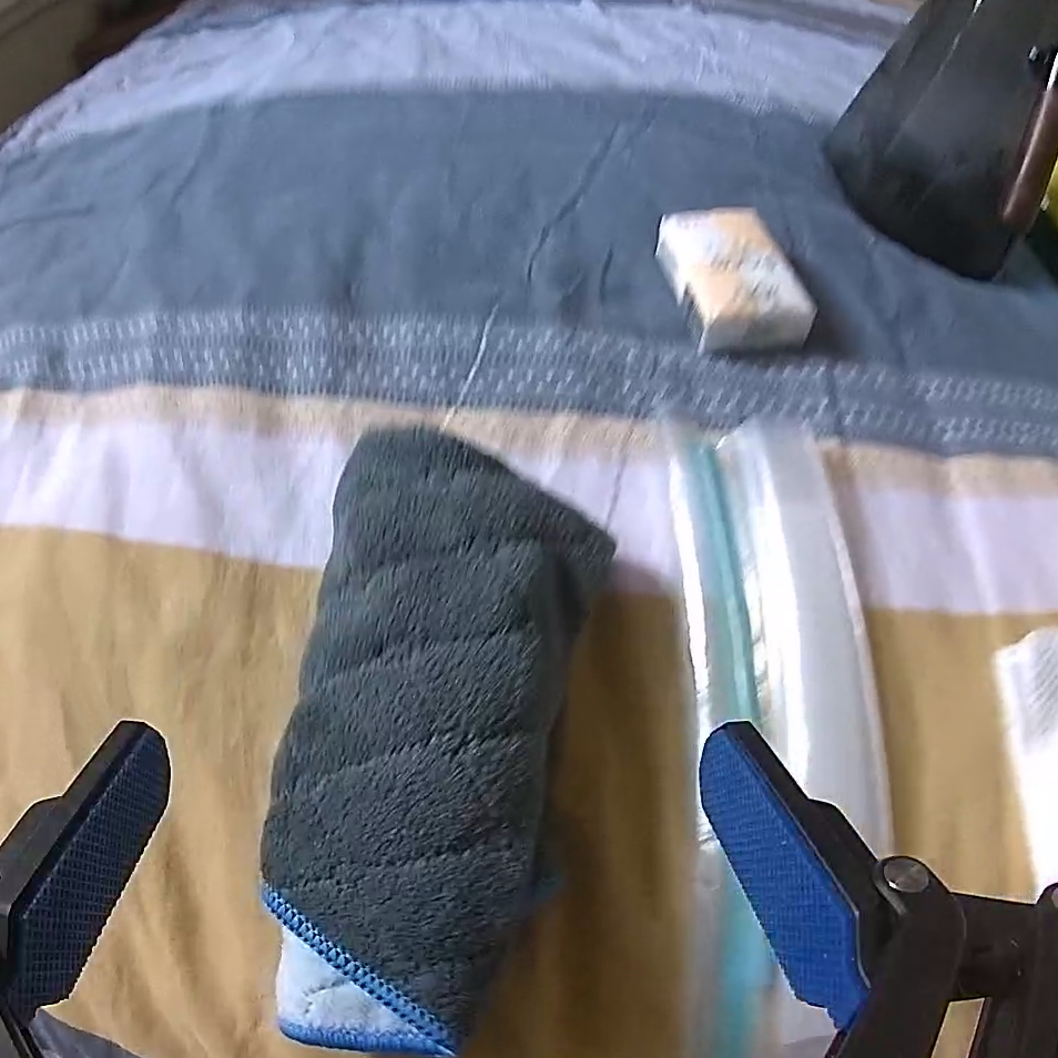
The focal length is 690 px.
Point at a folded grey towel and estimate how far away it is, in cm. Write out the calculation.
Pixel: (436, 682)
Endpoints: (289, 718), (550, 774)
Size in pixels = sqrt((550 - 289)^2 + (774 - 718)^2) = 267 px
Physical size ≈ 7.0 cm
Distance = focal length * physical size / size in pixels = 690 * 7.0 / 267 = 18.1 cm
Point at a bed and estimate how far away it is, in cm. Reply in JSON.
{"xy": [425, 161], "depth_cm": 36.3}
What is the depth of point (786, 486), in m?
0.217
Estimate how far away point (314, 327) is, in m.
0.287
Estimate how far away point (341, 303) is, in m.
0.294
